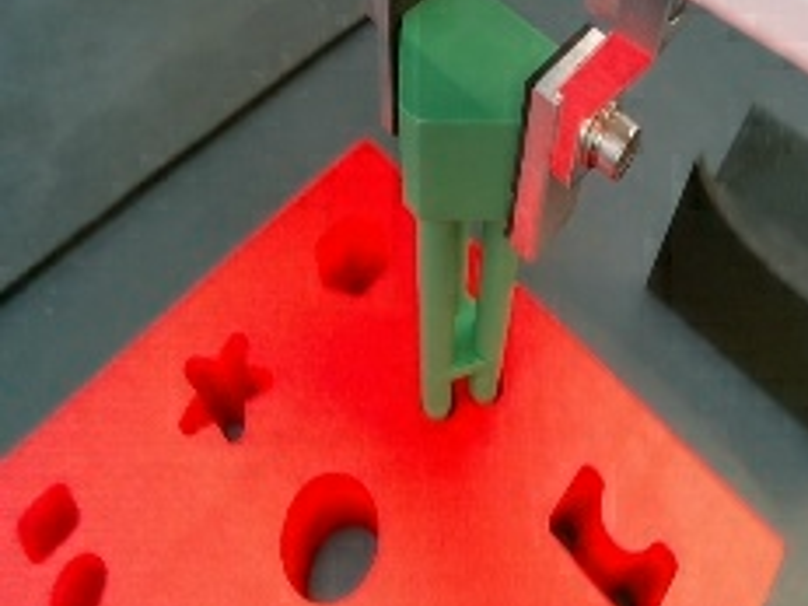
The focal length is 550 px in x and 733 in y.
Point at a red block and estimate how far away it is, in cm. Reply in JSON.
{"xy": [246, 537], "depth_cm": 19.4}
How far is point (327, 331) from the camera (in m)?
0.23
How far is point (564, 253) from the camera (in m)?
0.31
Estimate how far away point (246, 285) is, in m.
0.24
